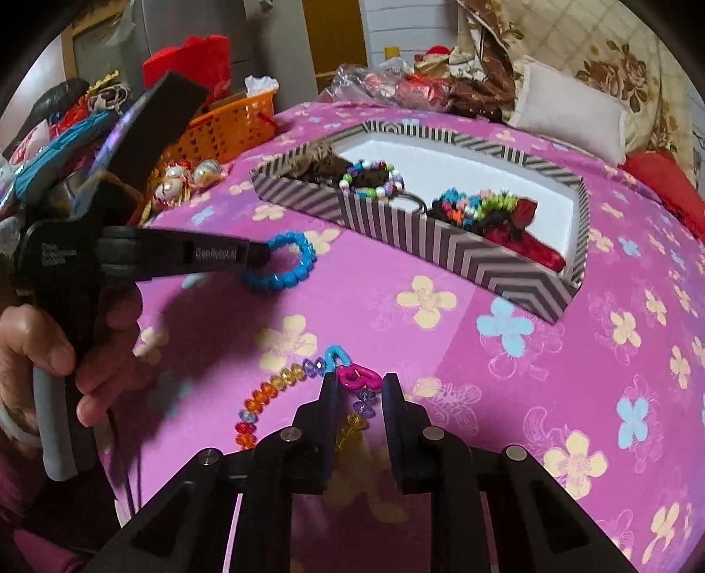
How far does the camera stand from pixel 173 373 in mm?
154

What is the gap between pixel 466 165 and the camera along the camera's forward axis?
0.290 meters

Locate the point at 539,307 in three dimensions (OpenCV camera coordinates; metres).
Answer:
(0.116, -0.003, 0.141)

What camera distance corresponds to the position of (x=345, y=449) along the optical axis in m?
0.118

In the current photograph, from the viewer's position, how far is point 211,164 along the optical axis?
0.345 metres

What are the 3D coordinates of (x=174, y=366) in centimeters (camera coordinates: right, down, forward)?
(-12.6, 3.7, 15.8)

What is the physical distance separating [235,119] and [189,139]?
0.371 feet

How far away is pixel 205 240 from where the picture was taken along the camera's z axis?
10.3 centimetres

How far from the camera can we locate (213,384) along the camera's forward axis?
14.7 centimetres

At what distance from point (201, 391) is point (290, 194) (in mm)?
193

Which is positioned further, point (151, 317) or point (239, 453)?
point (151, 317)

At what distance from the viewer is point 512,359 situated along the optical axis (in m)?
0.134

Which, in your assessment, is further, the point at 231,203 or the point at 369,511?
the point at 231,203

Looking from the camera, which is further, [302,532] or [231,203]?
[231,203]

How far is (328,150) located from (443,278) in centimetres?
22.9

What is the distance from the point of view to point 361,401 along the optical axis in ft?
0.433
